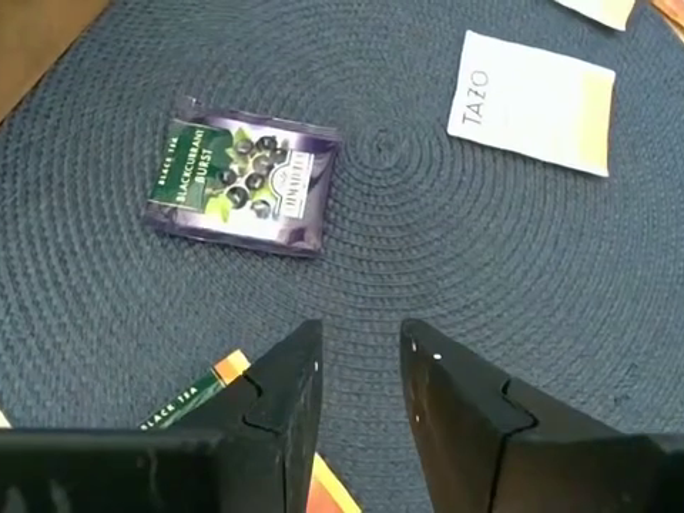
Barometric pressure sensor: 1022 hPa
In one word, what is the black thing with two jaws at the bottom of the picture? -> Gripper
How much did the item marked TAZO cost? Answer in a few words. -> Can't tell from the photo.
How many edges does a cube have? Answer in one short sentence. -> A cube has 12 edges.
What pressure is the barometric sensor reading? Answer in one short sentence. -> The barometric sensor reads 1022 hPa.
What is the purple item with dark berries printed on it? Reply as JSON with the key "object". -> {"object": "tea packet"}
How far apart, point to point, are the spot at (x=535, y=348) and the white packet @ (x=532, y=104) in m? -> Just about 0.125 m.
Tell me: the white packet @ (x=532, y=104) or the spot at (x=252, y=308), which is nearer the camera? -> The nearer one is the spot at (x=252, y=308).
